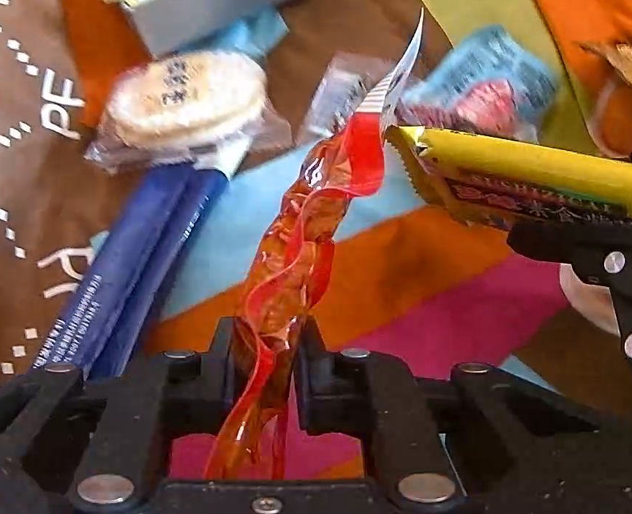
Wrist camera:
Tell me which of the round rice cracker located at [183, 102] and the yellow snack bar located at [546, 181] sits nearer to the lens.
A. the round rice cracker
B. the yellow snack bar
B
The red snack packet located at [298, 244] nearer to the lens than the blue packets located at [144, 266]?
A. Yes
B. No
A
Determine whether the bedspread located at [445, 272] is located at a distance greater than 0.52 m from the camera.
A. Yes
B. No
B
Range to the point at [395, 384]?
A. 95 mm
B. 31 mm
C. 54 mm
A
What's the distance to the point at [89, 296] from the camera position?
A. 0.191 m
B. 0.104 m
A
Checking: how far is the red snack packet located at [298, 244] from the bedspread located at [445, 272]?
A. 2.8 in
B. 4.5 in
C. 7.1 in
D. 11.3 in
B
